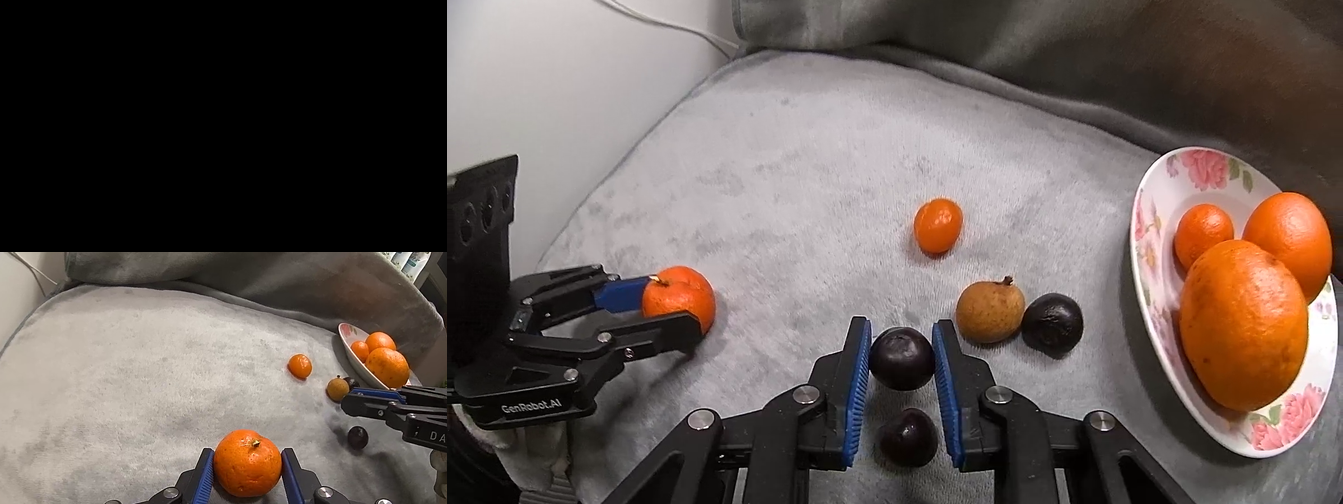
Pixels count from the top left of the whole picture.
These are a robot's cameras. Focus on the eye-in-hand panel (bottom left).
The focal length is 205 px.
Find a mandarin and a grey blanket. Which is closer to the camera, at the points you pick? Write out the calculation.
Mandarin: pixel (248, 468), depth ≈ 9.7 cm
Grey blanket: pixel (119, 386), depth ≈ 13.8 cm
Compare the depths: 9.7 < 13.8
Closer: mandarin
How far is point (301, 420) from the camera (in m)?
0.18
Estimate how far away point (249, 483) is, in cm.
9.8
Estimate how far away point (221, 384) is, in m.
0.18
